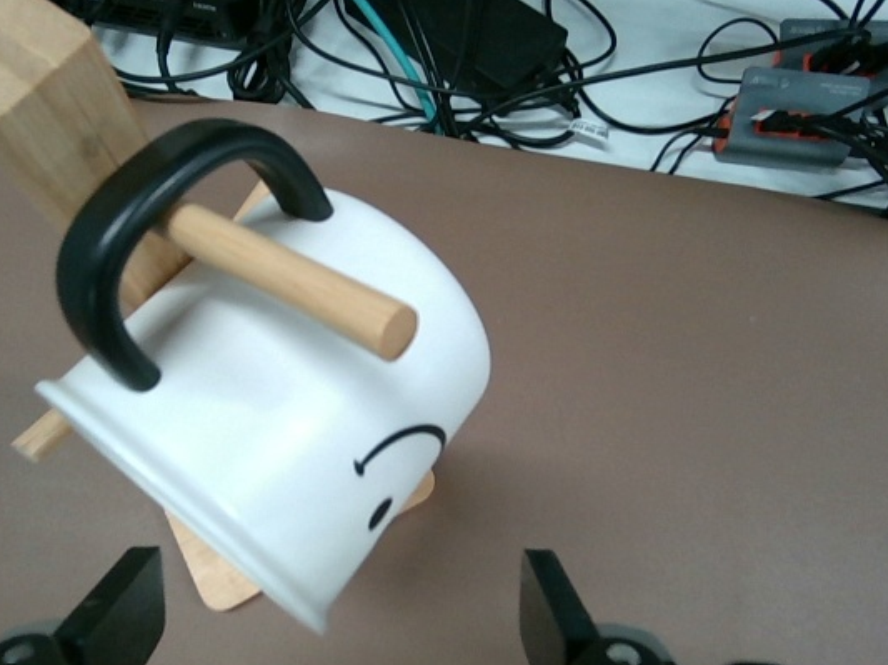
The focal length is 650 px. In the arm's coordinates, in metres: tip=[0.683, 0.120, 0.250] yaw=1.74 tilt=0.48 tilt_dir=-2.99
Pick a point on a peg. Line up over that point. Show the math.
Peg: pixel (294, 277)
Where the gripper would land: (341, 588)
Gap right in the image: about -0.003 m
Gap up in the image: about 0.046 m
Image right, in the arm's axes = (cos(yaw), sin(yaw)) = (cos(1.74), sin(1.74)) = (-0.168, 0.986)
Image up, in the arm's axes = (-sin(yaw), cos(yaw)) = (-0.986, -0.168)
Move = gap right * image right + gap up * image up = -0.003 * (-0.168, 0.986) + 0.046 * (-0.986, -0.168) = (-0.045, -0.011) m
New position = tip + move = (0.683, 0.120) + (-0.045, -0.011) = (0.638, 0.109) m
Length of the move = sqrt((-0.045)^2 + (-0.011)^2) = 0.046 m
Lined up to begin with (within 0.02 m)? 0.046 >= 0.02, so no
